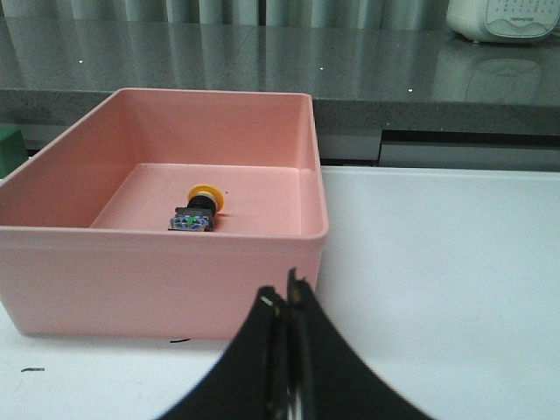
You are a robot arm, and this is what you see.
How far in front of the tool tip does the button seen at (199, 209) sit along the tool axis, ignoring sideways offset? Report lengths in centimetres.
The button seen at (199, 209) is 29 centimetres ahead.
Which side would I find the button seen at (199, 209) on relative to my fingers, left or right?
Hmm, left.
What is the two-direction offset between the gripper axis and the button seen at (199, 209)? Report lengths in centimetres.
Shift 8 centimetres left and 8 centimetres down.
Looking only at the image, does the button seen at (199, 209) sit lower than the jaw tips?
No.
